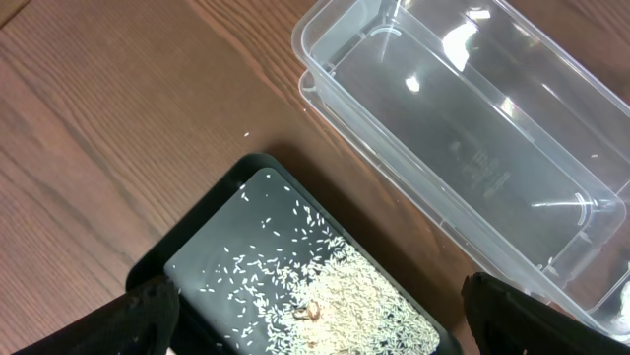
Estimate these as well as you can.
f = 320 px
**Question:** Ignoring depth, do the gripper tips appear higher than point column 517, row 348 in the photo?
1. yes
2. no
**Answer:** 1

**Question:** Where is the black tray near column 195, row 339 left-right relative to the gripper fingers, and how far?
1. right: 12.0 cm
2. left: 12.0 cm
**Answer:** 2

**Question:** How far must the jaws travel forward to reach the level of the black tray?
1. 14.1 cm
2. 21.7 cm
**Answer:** 1

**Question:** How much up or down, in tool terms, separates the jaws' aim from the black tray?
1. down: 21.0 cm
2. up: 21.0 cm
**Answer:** 1

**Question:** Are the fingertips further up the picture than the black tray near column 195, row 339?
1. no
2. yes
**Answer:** 2

